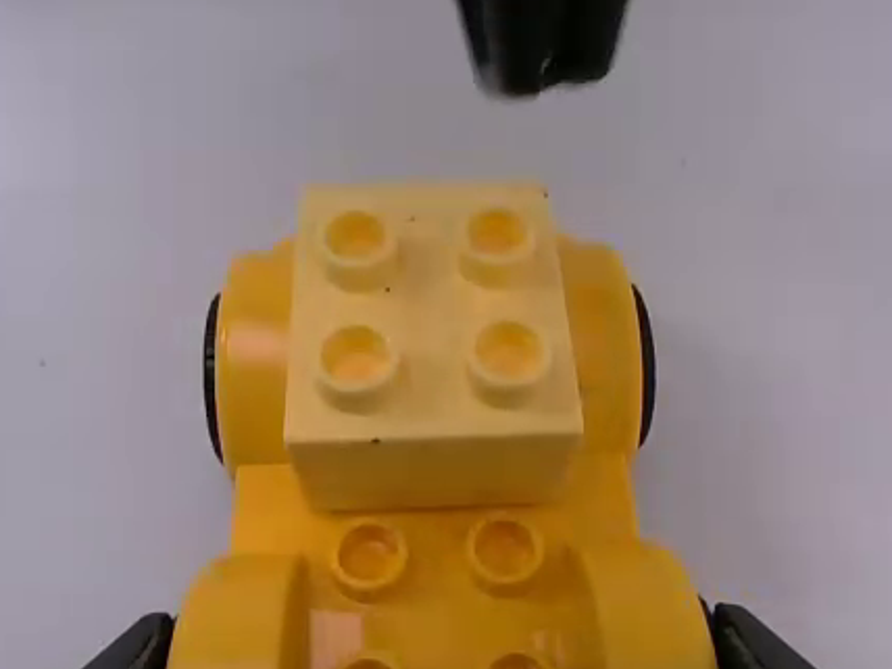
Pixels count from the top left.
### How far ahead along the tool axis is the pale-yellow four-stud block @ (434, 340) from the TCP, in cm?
0.9 cm

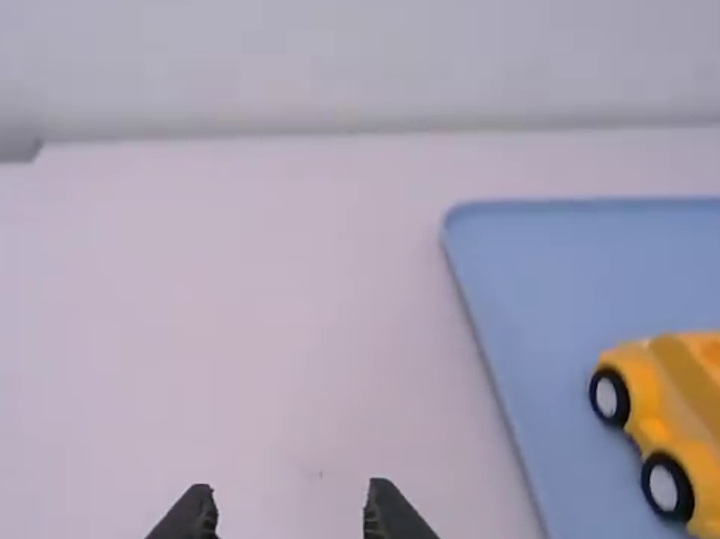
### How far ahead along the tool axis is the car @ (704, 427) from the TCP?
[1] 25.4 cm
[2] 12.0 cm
2

